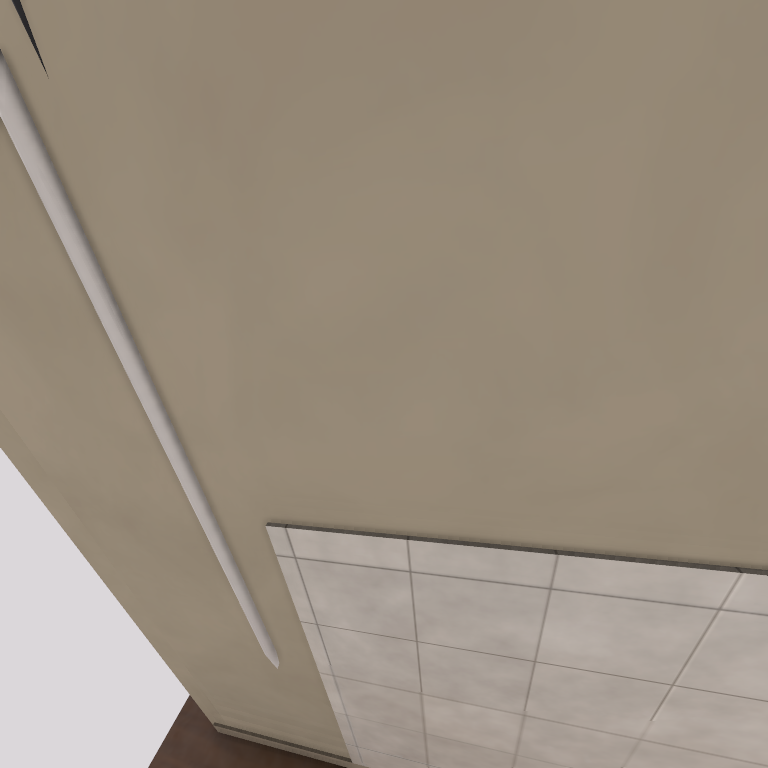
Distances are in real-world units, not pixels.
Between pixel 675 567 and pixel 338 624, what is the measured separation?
606 mm

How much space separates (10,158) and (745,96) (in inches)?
28.28

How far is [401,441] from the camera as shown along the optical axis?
0.401m

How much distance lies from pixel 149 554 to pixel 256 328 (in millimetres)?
660

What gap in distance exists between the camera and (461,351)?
1.095ft

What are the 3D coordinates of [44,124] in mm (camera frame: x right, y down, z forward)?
(-370, -283, 315)

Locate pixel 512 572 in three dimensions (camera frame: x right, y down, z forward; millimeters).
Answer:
(203, 298, 457)

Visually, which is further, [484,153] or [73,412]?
[73,412]

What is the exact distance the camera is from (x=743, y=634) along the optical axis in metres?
0.422

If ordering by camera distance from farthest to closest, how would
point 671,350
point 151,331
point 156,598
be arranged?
point 156,598 → point 151,331 → point 671,350

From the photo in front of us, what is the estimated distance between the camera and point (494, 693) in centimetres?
61.8

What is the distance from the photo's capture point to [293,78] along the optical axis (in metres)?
0.259

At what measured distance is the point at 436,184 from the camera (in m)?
0.272

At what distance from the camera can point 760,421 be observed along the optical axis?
12.04 inches

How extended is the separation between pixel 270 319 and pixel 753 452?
1.889ft

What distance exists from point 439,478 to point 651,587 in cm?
34.5

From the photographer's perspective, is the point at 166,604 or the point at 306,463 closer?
the point at 306,463

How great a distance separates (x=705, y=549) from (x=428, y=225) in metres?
0.546

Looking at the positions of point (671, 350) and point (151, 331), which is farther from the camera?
point (151, 331)

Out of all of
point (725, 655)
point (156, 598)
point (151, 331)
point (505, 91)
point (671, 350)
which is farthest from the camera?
point (156, 598)

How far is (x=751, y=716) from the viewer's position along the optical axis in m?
0.495

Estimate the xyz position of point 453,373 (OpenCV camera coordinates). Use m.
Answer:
(0.083, -0.013, 0.347)

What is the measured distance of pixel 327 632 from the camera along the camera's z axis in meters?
0.642
